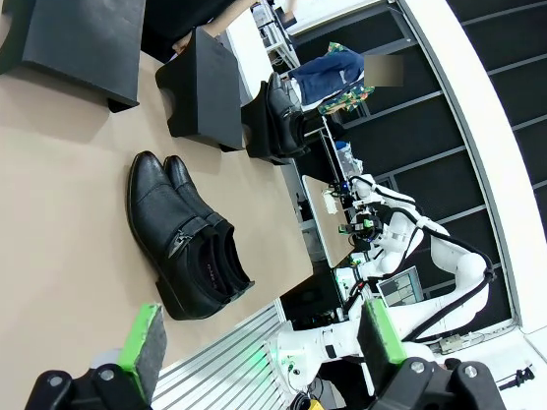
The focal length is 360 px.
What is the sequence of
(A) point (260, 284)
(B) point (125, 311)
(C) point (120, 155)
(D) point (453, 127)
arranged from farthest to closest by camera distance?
1. (D) point (453, 127)
2. (A) point (260, 284)
3. (C) point (120, 155)
4. (B) point (125, 311)

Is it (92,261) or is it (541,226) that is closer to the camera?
(92,261)

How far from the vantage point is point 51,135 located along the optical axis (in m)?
0.398

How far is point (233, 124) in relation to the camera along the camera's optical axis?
82.4cm

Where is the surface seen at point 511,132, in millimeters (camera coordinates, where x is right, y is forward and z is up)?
(2927, 3658, 904)

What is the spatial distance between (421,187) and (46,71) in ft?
15.266

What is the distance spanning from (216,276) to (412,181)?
441.5cm

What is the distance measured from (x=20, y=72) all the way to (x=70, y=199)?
0.188 meters

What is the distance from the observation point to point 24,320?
0.287 meters

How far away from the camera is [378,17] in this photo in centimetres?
442.0

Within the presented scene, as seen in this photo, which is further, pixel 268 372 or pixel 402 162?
pixel 402 162

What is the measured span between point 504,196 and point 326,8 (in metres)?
3.456

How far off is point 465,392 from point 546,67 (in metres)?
5.149

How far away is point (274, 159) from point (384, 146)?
3744mm

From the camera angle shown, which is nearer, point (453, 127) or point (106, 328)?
point (106, 328)

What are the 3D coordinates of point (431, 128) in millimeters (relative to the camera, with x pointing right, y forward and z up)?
(2084, 4331, 1015)

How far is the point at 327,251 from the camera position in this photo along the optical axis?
6.799 ft

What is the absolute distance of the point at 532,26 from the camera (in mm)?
3410

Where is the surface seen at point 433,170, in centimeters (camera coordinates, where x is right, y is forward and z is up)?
(209.9, 436.1, 45.6)

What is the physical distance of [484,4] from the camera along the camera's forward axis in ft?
11.985

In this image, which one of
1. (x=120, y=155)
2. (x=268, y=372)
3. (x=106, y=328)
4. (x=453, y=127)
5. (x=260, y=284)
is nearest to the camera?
(x=106, y=328)

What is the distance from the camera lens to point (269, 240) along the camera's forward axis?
3.245 feet

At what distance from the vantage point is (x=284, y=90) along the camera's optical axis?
109.8 cm
